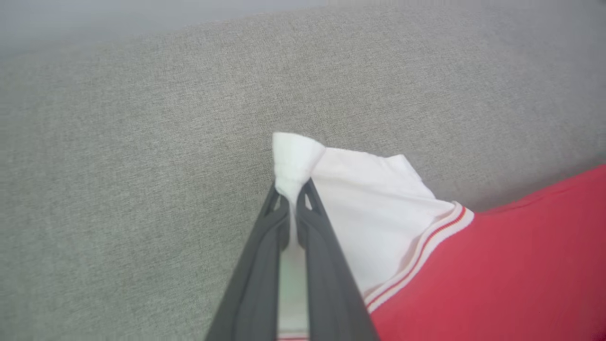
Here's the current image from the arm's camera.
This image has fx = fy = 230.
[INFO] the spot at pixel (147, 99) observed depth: 7 in
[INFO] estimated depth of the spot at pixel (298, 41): 9 in
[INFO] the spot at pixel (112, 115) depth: 7 in
